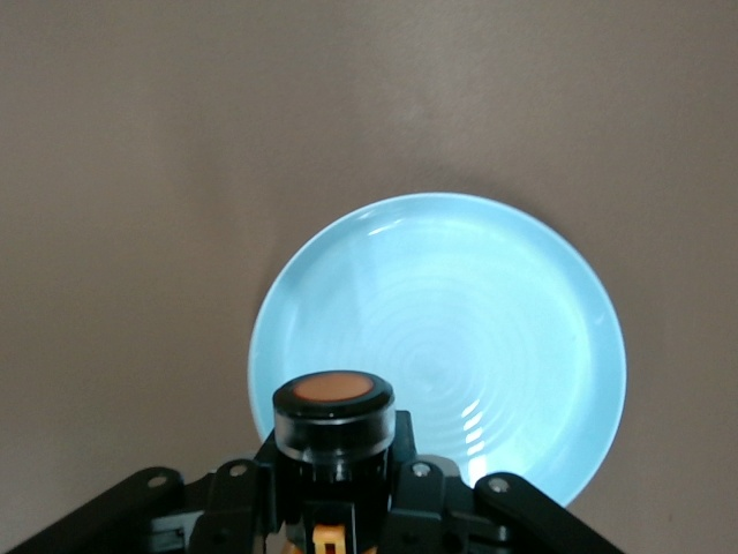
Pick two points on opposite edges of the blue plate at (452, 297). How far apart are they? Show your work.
Physical size ≈ 17.8 cm
Edges: (268, 295), (625, 374)
Size in pixels = sqrt((625 - 268)^2 + (374 - 295)^2) = 366 px
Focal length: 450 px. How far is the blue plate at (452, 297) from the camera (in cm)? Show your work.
Depth = focal length * physical size / size in pixels = 450 * 17.8 / 366 = 21.9 cm
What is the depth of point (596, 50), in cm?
21.2
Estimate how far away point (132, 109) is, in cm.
23.1
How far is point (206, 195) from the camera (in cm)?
23.5
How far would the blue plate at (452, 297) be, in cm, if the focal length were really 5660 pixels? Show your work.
Depth = focal length * physical size / size in pixels = 5660 * 17.8 / 366 = 275.3 cm
